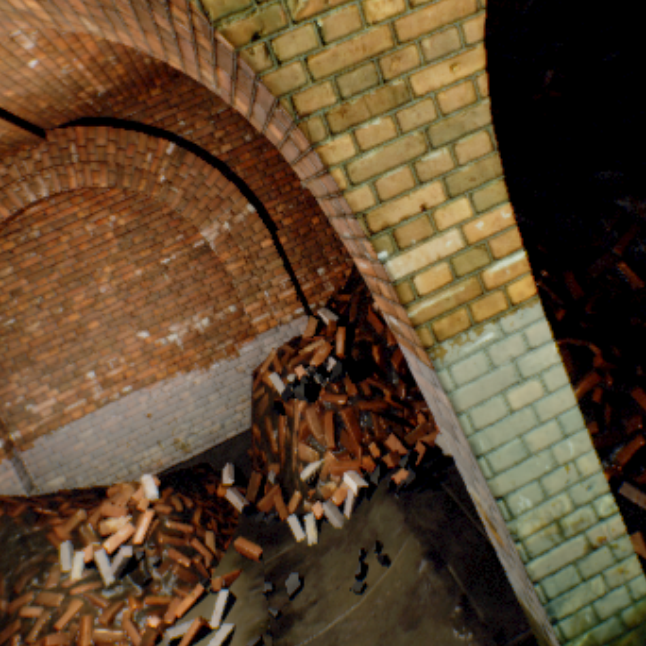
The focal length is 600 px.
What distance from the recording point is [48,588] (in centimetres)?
609

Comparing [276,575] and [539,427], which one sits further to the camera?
[276,575]

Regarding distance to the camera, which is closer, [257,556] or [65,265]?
[257,556]

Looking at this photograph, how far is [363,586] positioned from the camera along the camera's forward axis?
474 cm

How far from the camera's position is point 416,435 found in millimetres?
5899

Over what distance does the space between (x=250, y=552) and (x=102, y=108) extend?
5.01 metres

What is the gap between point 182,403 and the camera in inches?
306

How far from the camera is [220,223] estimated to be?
7.13m

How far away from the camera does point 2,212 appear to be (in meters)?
6.74

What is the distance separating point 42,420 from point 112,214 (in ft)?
8.67

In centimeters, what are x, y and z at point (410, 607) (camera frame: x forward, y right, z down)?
(421, 57, 180)

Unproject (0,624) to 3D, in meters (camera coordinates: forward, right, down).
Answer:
(6.02, -3.01, 2.75)

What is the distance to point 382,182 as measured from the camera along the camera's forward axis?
6.70 ft

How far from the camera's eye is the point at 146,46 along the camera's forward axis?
2593 millimetres

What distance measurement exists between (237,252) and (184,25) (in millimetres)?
5354

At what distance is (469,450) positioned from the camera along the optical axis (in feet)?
7.84

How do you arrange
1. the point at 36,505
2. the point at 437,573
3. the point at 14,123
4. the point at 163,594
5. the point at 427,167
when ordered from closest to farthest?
the point at 427,167 < the point at 437,573 < the point at 14,123 < the point at 163,594 < the point at 36,505

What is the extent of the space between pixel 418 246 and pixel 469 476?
1.09 m

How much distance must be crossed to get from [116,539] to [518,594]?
4653mm

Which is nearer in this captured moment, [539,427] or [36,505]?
[539,427]

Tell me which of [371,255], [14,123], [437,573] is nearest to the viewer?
[371,255]

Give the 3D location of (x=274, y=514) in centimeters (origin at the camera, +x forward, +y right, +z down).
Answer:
(648, -49, 190)

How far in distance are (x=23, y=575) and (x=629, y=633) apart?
567 centimetres
